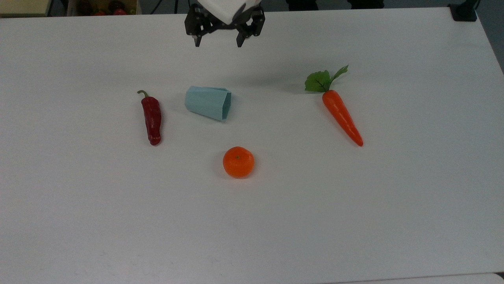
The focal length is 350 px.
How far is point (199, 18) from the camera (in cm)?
64.4
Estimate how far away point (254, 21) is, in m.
0.69
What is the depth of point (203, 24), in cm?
68.3
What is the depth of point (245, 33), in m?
0.72
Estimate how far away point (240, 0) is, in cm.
55.0
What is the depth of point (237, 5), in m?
0.55
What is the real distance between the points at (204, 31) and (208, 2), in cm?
14.4
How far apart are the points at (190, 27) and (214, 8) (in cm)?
13.2
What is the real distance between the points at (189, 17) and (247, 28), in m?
0.13
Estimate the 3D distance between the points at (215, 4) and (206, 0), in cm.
1.7
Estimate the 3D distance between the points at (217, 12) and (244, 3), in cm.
4.7
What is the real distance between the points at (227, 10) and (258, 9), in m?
0.16
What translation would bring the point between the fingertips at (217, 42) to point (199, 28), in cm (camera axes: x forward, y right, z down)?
-6.1, -3.1, -1.0
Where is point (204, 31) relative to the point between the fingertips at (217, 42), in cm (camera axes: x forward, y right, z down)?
-6.8, -2.0, -0.3
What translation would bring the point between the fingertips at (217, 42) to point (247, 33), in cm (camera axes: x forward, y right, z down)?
-3.4, 6.3, -0.9
